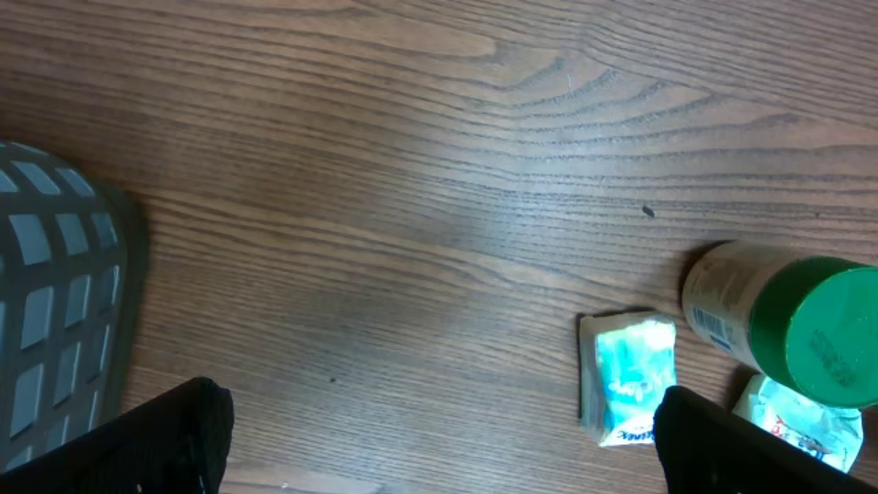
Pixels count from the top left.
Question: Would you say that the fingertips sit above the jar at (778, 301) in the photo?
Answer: no

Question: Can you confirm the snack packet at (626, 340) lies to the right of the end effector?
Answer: yes

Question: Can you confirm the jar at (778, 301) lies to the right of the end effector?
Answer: yes

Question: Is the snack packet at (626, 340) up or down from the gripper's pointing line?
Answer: down

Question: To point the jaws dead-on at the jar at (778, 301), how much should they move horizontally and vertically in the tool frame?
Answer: right: 15 centimetres, down: 4 centimetres

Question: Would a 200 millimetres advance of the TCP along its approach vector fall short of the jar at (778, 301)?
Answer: no

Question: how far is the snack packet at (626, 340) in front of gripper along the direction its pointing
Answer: 13 centimetres

